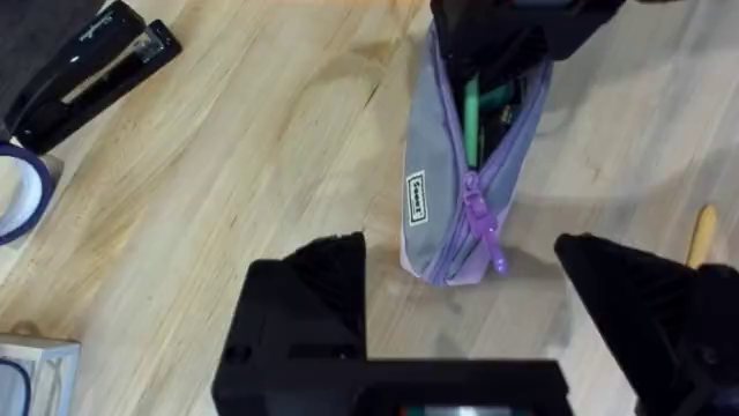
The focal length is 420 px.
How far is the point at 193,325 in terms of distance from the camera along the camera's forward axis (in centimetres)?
37.6

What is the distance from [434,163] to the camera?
0.305 meters

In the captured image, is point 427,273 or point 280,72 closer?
point 427,273

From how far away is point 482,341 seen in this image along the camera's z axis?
13.58 inches

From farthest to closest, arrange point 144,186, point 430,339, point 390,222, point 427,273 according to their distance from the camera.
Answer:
point 144,186
point 390,222
point 430,339
point 427,273

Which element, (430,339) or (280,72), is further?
(280,72)

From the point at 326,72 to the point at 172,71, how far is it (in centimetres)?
16.1

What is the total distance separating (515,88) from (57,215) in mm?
442

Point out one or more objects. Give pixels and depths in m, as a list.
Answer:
- small white label [417, 198]: 0.320 m
- black stapler [94, 69]: 0.398 m

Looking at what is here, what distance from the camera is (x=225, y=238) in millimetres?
388

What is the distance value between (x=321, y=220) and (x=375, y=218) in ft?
0.162

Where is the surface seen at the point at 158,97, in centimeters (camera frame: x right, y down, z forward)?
(-21.0, -11.6, 42.7)

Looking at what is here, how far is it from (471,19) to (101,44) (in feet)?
1.094

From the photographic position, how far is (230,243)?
1.269ft

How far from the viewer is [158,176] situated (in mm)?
409

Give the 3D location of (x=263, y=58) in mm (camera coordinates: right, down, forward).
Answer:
(-102, -154, 421)

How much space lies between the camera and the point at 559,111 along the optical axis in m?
0.375

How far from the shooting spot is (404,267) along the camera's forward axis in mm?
362
